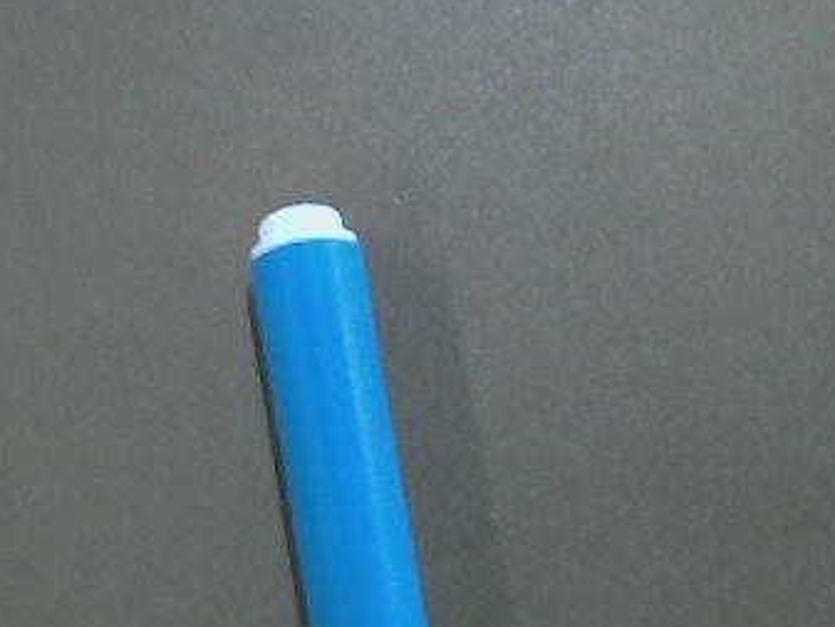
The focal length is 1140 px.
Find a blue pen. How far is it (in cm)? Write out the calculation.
Location: (308, 268)
Endpoints: (306, 596), (416, 578)
Size in pixels = √((416 - 306)² + (596 - 578)²) = 111 px
True size ≈ 1.5 cm
Depth = focal length · true size / size in pixels = 1140 · 1.5 / 111 = 15.4 cm
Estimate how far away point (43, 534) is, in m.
0.17
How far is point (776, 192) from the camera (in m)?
0.17
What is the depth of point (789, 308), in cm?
16.3
